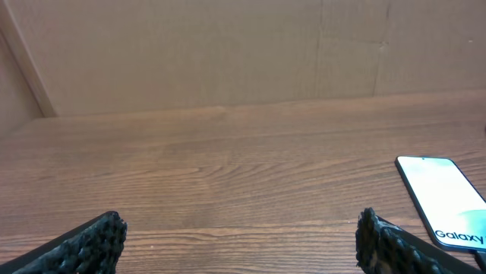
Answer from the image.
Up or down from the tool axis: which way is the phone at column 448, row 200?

Down.

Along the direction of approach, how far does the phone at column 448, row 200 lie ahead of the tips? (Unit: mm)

Roughly 156 mm.

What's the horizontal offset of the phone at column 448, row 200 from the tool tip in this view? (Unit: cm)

24.2 cm right.

